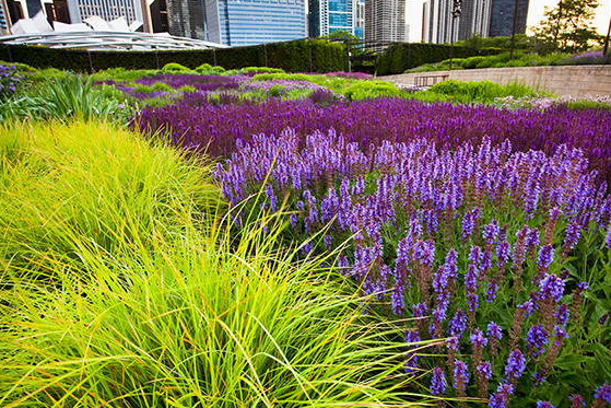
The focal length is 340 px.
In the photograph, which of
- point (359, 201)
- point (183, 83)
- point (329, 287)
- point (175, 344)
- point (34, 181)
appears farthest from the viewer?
point (183, 83)

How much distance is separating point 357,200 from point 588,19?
153ft

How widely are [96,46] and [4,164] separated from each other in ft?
160

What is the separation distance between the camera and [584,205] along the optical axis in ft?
6.31

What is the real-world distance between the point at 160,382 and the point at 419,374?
3.53 feet

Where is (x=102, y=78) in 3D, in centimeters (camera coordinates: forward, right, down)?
(1822, -1103, -682)

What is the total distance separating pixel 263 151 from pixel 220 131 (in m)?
1.42

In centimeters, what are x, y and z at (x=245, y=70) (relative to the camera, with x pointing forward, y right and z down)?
(2677, -478, -1060)

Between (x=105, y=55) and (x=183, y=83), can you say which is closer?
(x=183, y=83)

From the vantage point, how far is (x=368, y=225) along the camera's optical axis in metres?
1.82

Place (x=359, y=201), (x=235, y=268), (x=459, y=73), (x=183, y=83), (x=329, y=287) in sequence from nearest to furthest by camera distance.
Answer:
1. (x=235, y=268)
2. (x=329, y=287)
3. (x=359, y=201)
4. (x=183, y=83)
5. (x=459, y=73)

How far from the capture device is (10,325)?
144 centimetres

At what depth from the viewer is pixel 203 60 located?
3595 cm

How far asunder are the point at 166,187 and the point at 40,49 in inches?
1446

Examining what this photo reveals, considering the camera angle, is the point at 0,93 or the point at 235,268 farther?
the point at 0,93

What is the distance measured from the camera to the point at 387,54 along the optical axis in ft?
110

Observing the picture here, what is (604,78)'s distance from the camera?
11751 mm

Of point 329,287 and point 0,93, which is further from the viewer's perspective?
point 0,93

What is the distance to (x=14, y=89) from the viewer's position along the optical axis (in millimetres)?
7322

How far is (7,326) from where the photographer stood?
1.59 metres

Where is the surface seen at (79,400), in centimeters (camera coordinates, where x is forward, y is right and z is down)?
(97, -66, 57)

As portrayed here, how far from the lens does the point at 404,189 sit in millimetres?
2432

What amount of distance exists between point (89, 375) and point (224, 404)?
1.47ft
